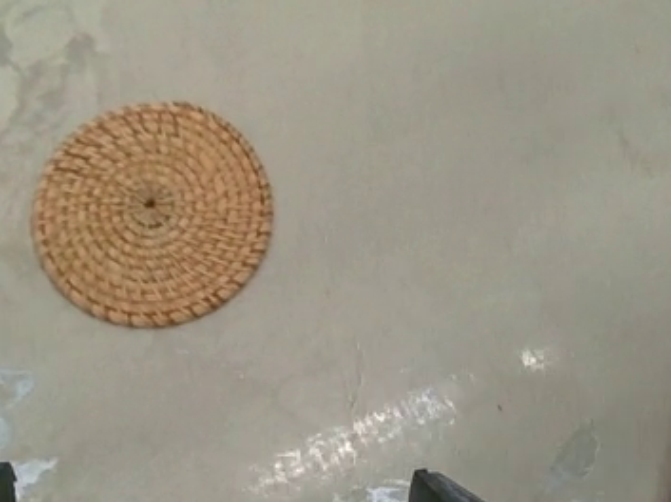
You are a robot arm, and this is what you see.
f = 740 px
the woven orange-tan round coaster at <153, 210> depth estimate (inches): 13
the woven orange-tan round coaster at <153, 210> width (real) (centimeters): 11
